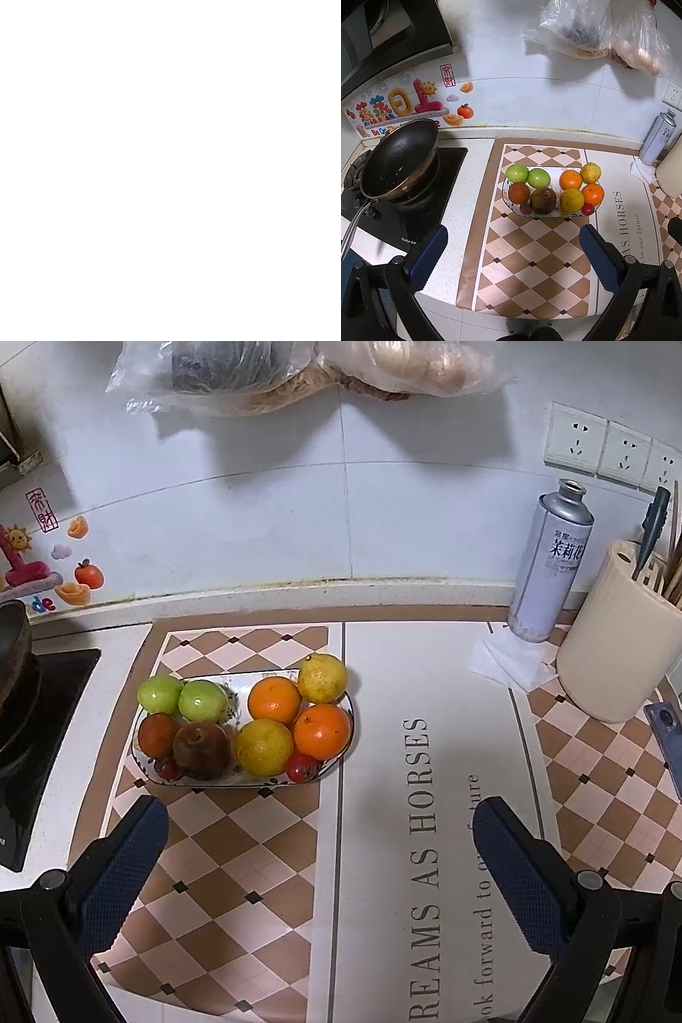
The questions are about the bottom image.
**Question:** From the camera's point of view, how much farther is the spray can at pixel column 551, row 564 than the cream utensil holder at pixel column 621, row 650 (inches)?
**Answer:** About 2.5 in.

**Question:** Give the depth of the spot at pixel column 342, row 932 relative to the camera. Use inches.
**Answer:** About 11.8 in.

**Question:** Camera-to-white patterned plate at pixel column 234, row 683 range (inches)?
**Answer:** About 18.5 in.

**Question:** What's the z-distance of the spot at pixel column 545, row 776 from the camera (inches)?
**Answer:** About 15.2 in.

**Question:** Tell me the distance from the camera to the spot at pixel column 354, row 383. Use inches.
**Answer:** About 11.8 in.

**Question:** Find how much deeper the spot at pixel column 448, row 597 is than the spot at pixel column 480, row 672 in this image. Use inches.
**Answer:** About 3.1 in.

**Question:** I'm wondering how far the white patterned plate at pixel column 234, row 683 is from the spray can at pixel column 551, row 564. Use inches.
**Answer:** About 17.3 in.

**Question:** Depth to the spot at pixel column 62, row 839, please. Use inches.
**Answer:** About 13.8 in.

